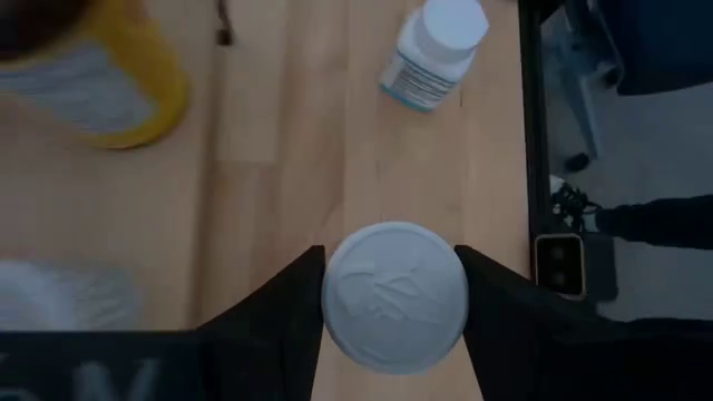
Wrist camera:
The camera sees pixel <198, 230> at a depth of 21.1 cm.
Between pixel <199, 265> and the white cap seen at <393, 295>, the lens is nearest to the white cap seen at <393, 295>.
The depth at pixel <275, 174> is 25.8 cm.
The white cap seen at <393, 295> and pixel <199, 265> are 18.8 cm apart.
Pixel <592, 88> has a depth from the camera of 125.2 cm.
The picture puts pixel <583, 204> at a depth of 110.5 cm.
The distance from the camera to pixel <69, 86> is 13.4 cm.
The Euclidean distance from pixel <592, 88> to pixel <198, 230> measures 144.5 cm.
